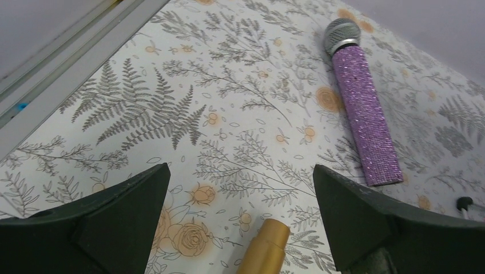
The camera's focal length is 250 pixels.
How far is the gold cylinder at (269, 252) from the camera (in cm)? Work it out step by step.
Real size ≈ 3.0 cm
Opposite edges: (250, 244), (284, 259)
Size in the image = sqrt((284 - 250)^2 + (259 - 244)^2) = 37 px
Depth = focal length * real size / size in the image = 250 * 3.0 / 37 = 20.3 cm
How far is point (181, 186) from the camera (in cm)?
22.3
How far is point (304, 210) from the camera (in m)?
0.250
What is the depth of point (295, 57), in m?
0.343
